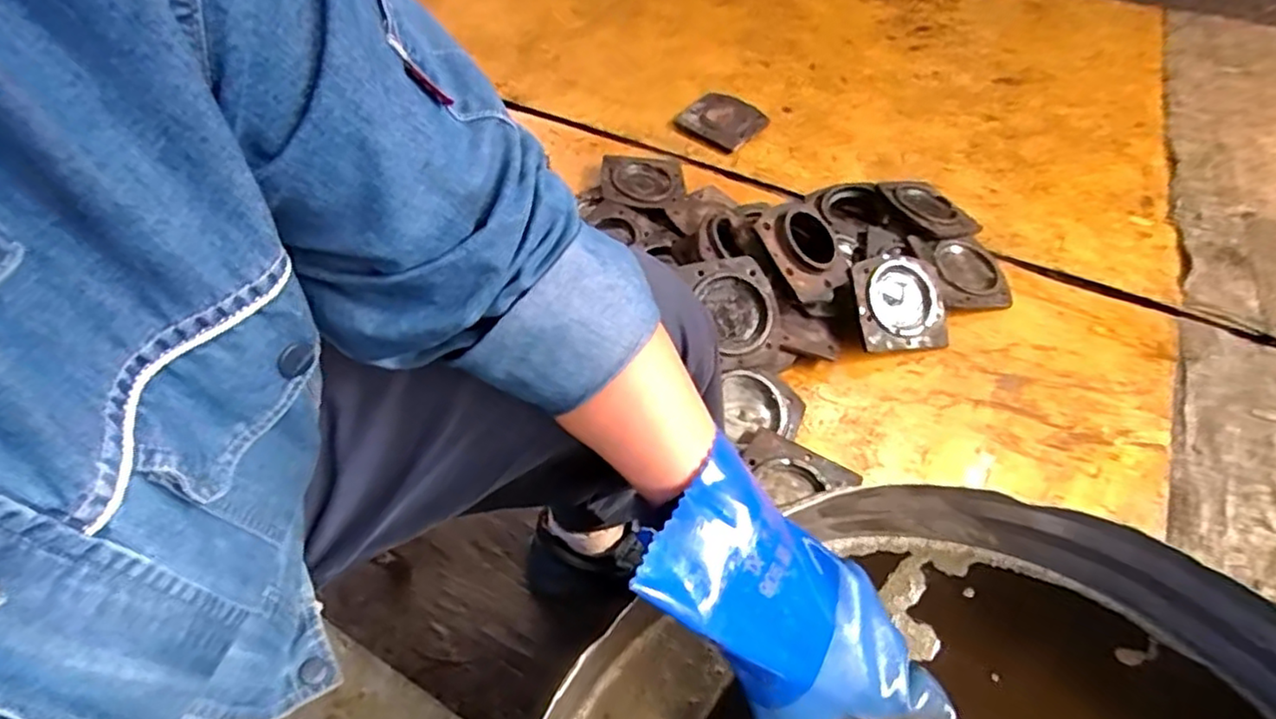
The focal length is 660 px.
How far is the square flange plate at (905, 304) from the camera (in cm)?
110.6
